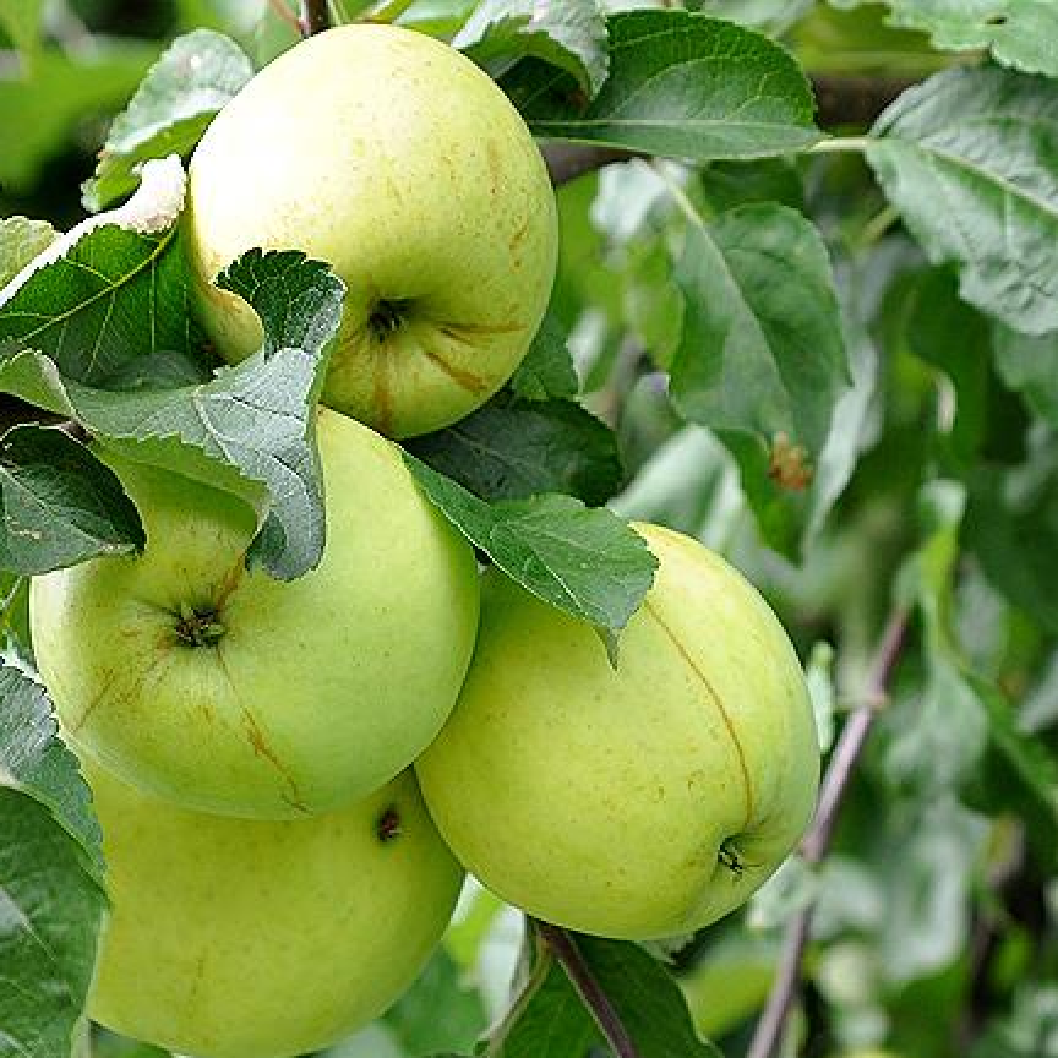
- The green apple located at (x=263, y=640) less wide than 5 cm?
= no
- Planning a pinch grasp on the cluster of apple located at (x=393, y=628): how wide is it? Measure in cm.
= 11.7
